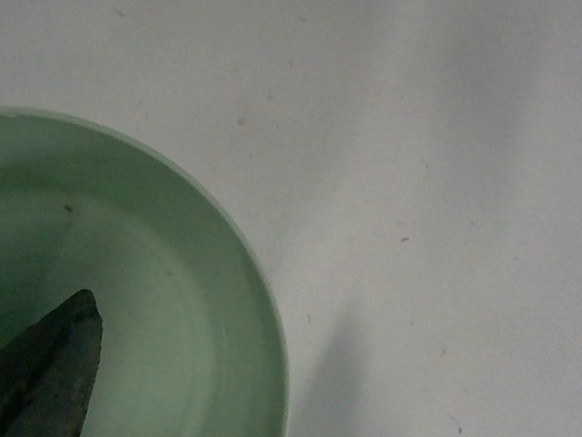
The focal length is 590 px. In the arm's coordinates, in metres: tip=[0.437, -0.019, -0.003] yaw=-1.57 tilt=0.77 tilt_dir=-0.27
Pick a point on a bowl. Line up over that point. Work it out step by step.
Bowl: pixel (33, 300)
Spot straight below the gripper: (265, 307)
Error right in the image ≈ -0.062 m
Error up in the image ≈ 0.001 m
Image right, in the arm's axes = (cos(yaw), sin(yaw)) = (cos(-1.57), sin(-1.57)) = (0.001, -1.000)
Image up, in the arm's axes = (-sin(yaw), cos(yaw)) = (1.000, 0.001)
Move = error right * image right + error up * image up = -0.062 * (0.001, -1.000) + 0.001 * (1.000, 0.001) = (0.001, 0.062) m
Goal = tip + move = (0.437, -0.019) + (0.001, 0.062) = (0.438, 0.043) m
Length of the move = sqrt(0.001^2 + 0.062^2) = 0.062 m
Lined up before moving (within 0.02 m)? 0.062 >= 0.02, so no
